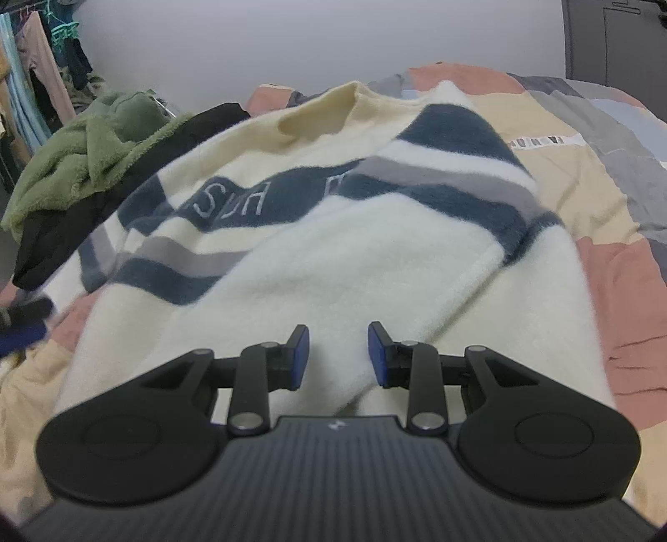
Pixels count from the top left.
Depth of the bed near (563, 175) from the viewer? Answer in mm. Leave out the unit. 261
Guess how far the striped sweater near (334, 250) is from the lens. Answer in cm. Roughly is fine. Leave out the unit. 19
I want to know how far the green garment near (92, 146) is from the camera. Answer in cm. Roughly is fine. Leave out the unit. 51
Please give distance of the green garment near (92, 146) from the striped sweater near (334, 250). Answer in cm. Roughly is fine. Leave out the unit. 69
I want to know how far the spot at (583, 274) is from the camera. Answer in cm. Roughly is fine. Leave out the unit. 14
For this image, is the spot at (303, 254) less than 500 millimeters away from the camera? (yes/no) Yes
